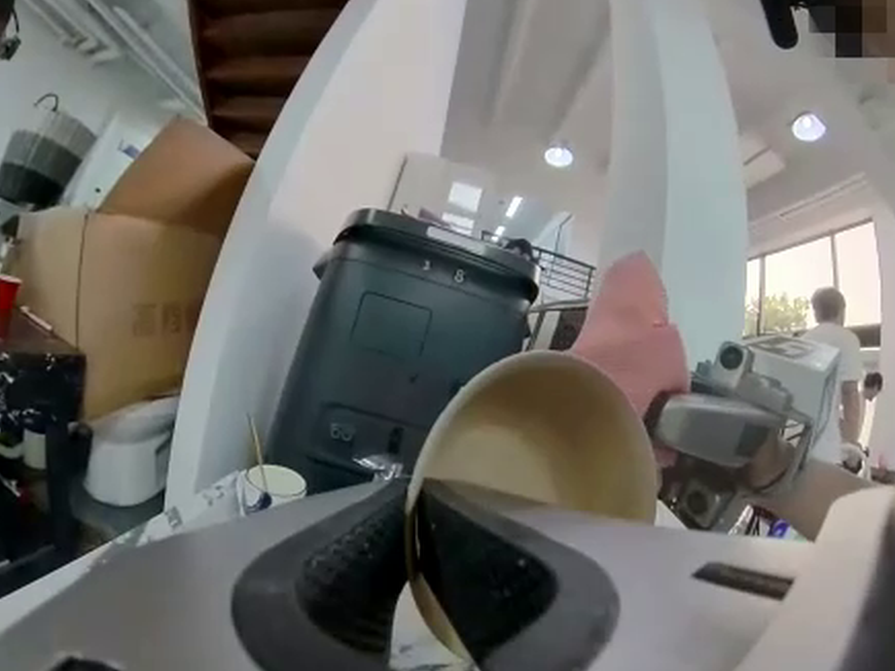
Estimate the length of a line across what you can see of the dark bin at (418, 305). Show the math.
True size ≈ 50.1 cm
Edges: (379, 453), (440, 227)
Apparent size = sqrt((440 - 379)^2 + (453 - 227)^2) = 234 px
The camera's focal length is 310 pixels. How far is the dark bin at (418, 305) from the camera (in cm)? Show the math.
Distance = focal length * true size / apparent size = 310 * 50.1 / 234 = 66.4 cm
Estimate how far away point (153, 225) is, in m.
0.58
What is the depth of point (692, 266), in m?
0.40
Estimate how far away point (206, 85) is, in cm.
157.1
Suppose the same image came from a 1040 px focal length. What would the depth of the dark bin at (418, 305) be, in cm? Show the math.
Distance = focal length * true size / apparent size = 1040 * 50.1 / 234 = 222.7 cm
